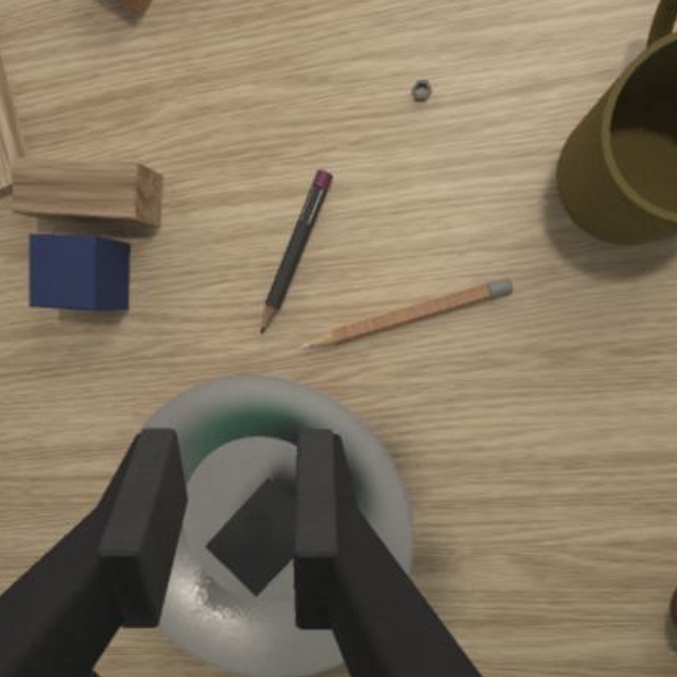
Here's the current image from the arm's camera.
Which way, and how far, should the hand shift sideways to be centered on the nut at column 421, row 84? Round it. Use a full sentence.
In the left-right direction, the nut at column 421, row 84 is displaced from the claw by 3 in to the right.
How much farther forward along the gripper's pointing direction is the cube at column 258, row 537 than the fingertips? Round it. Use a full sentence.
Projected onto the approach axis, the distance from the fingertips to the cube at column 258, row 537 comes to 5 in.
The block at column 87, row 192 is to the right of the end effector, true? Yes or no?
No
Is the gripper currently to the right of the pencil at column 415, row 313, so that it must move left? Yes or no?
No
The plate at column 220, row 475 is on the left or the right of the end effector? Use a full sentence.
To reach the plate at column 220, row 475, the hand has to go left.
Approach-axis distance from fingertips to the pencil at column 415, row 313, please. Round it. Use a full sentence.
Ignoring sideways offset, the pencil at column 415, row 313 is ahead of the fingertips along the approach axis by 8 in.
